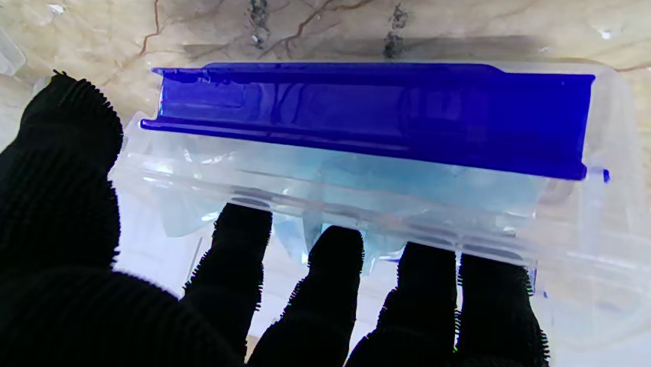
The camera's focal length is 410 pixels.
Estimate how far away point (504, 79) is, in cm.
10.7
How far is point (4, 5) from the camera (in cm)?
22.2
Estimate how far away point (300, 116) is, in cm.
13.4
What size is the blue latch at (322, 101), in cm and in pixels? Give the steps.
Real size ≈ 14.1 cm
Edge pixels: (162, 85), (585, 128)
Size in pixels = sqrt((585 - 162)^2 + (128 - 85)^2) = 425 px
